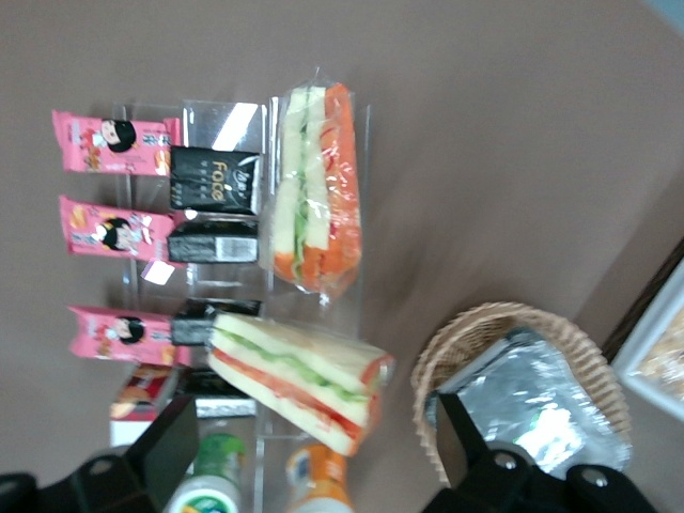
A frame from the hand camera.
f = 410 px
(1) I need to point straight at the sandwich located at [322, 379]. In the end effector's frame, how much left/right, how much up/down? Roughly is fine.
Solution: 1cm left / 4cm down
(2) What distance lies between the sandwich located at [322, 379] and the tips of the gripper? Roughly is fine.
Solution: approximately 12cm
